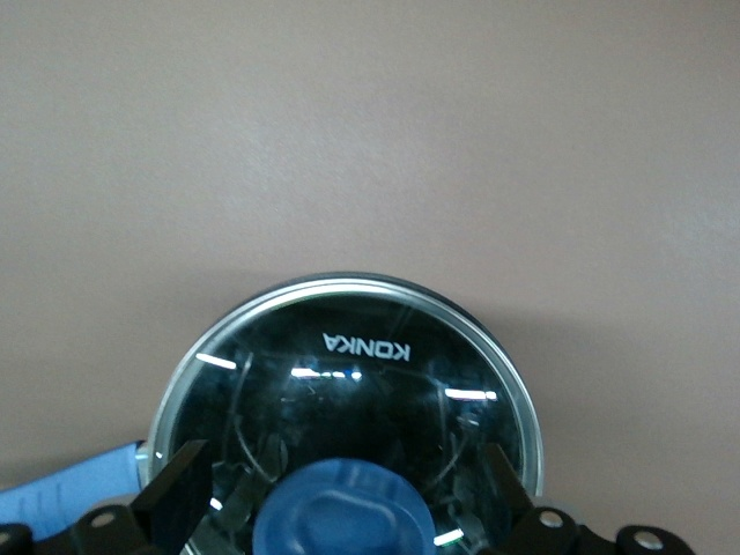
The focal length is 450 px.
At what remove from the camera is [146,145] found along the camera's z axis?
0.868 feet

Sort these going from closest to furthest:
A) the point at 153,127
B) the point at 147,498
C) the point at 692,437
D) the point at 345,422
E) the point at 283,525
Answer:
the point at 147,498 < the point at 283,525 < the point at 345,422 < the point at 153,127 < the point at 692,437

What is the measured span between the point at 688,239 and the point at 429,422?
0.706 feet

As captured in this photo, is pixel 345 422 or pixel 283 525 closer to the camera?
pixel 283 525

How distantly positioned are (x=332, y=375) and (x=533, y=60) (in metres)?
0.22

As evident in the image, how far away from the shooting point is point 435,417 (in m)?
0.19

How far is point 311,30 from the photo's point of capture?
26.2 centimetres

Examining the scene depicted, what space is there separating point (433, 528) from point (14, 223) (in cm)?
28.8

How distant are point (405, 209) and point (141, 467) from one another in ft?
0.64

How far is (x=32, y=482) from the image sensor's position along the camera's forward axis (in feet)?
0.63

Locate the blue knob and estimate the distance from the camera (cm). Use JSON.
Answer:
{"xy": [340, 520], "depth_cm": 14.8}

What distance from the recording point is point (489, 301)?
280 mm

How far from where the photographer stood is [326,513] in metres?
0.15

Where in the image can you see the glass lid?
[347, 383]

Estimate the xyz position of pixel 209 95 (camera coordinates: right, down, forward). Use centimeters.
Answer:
(-9.7, -11.1, 26.3)

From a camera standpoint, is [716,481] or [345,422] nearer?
[345,422]

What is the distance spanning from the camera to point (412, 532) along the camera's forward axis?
5.80 inches

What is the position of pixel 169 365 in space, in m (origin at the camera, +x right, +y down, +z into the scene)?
(-0.127, 0.052, 0.277)

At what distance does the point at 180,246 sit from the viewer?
0.888 feet
